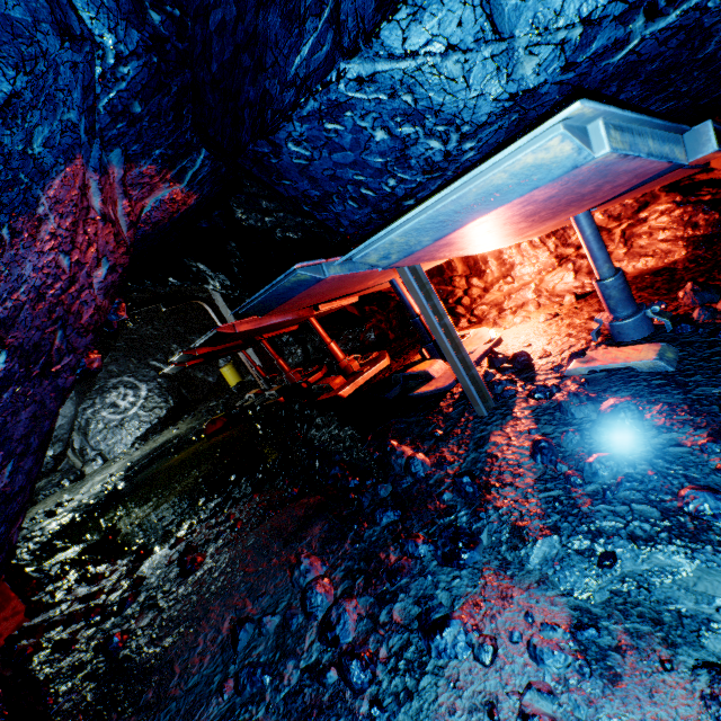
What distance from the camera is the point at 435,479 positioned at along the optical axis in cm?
330

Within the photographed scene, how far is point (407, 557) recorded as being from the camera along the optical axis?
269 cm

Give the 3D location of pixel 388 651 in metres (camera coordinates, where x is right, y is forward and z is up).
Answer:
(0.16, 2.11, -1.70)

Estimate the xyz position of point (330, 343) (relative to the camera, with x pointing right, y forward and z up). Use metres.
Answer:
(-0.64, 7.78, 0.38)

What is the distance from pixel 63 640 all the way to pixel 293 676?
10.0 feet

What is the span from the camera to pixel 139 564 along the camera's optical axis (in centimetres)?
500

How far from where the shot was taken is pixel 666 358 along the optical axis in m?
3.07

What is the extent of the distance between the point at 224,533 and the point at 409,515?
8.67ft

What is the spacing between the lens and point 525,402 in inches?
142

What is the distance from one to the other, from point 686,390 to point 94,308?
13.6 feet

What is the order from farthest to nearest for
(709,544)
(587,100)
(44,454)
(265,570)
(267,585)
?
(265,570), (267,585), (44,454), (709,544), (587,100)

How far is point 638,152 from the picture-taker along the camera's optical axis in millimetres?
1857

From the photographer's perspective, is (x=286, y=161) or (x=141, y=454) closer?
(x=286, y=161)

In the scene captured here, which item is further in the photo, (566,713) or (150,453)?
(150,453)

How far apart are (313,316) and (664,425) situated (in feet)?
19.2

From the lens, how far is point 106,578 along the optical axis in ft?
15.8

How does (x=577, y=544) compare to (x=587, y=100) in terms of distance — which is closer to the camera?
(x=587, y=100)

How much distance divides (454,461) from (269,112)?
3010 mm

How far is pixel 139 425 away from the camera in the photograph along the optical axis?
14.7 meters

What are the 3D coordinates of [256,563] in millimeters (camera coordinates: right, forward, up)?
(-1030, 3564, -2011)

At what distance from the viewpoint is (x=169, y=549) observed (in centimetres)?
486

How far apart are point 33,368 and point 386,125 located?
81.4 inches

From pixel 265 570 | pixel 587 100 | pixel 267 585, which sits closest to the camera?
pixel 587 100
